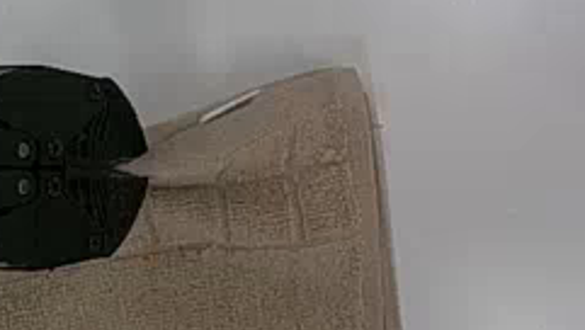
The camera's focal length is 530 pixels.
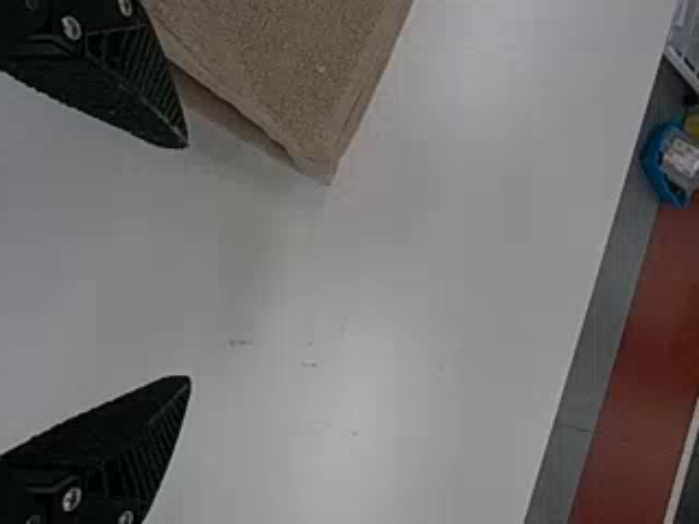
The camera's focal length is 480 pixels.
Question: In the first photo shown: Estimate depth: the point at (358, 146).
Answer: About 232 millimeters.

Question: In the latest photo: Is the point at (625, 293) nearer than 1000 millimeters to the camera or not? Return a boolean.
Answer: False

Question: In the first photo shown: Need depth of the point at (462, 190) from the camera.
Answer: About 258 millimeters.

